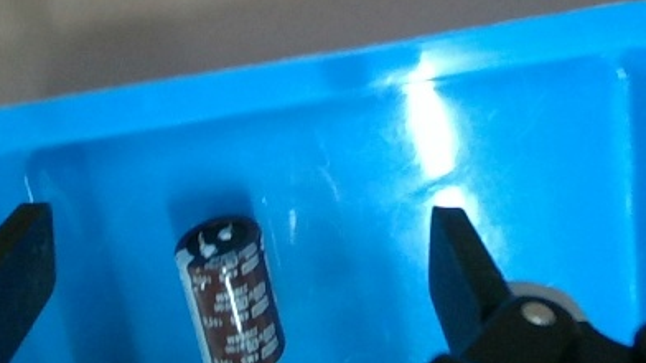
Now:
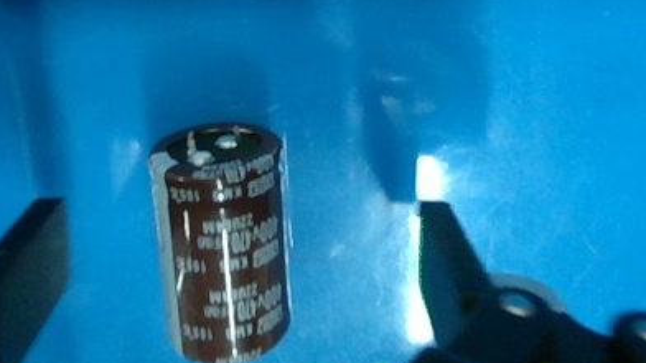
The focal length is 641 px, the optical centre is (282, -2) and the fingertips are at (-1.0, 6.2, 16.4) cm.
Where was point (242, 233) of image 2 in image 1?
[242, 297]
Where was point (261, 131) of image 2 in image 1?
[247, 221]
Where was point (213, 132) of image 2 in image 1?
[216, 226]
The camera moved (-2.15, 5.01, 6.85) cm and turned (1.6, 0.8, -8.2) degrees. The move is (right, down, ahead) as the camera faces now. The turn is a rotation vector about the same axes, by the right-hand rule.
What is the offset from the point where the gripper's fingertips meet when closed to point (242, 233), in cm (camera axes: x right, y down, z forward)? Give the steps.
In image 1: (242, 297)
Lens distortion: small
Corrected for the turn = (242, 297) rotated by (-1.6, -0.8, 8.2) degrees = (188, 310)
Parallax in y = 310 − 233 = 77 px
Pixels from centre = 310 − (-2) = 312 px
Depth = (focal length × move down − pixels from centre × move ahead) ÷ parallax = (641 × 5.01 − 312 × 6.85) ÷ 77 = (3211.41 − 2137.2) ÷ 77 = 1074.21 ÷ 77 = 14.0 cm
Right of the camera = (x − centre x) × depth ÷ focal length = (242 − 282) × 14.0 ÷ 641 = -0.9 cm
Down from the camera = (y − centre y) × depth ÷ focal length = (233 − (-2)) × 14.0 ÷ 641 = 5.1 cm
From the fingertips = (right, down, depth) − fingertips = (-0.9, 5.1, 14.0) − (-1.0, 6.2, 16.4) = (0.1, -1.1, -2.4) cm
Between the fingers? maybe
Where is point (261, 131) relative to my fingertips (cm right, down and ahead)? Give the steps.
In image 1: (247, 221)
Lens distortion: small
Corrected for the turn = (247, 221) rotated by (-1.6, -0.8, 8.2) degrees = (205, 233)
Parallax in y = 233 − 131 = 102 px
Pixels from centre = 233 − (-2) = 235 px
Depth = (focal length × move down − pixels from centre × move ahead) ÷ parallax = (641 × 5.01 − 235 × 6.85) ÷ 102 = (3211.41 − 1609.75) ÷ 102 = 1601.66 ÷ 102 = 15.7 cm
Right of the camera = (x − centre x) × depth ÷ focal length = (261 − 282) × 15.7 ÷ 641 = -0.5 cm
Down from the camera = (y − centre y) × depth ÷ focal length = (131 − (-2)) × 15.7 ÷ 641 = 3.3 cm
From the fingertips = (right, down, depth) − fingertips = (-0.5, 3.3, 15.7) − (-1.0, 6.2, 16.4) = (0.5, -2.9, -0.7) cm
Between the fingers? no
